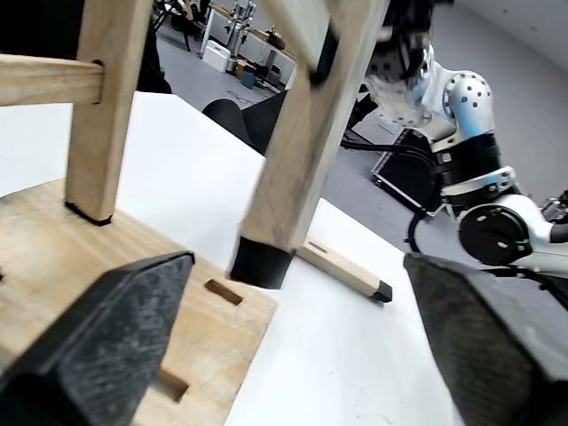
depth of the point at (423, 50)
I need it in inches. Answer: The distance from the camera to the point at (423, 50) is 8.6 inches.
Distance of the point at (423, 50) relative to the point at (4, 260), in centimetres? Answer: The direct distance between the point at (4, 260) and the point at (423, 50) works out to 34.6 centimetres.
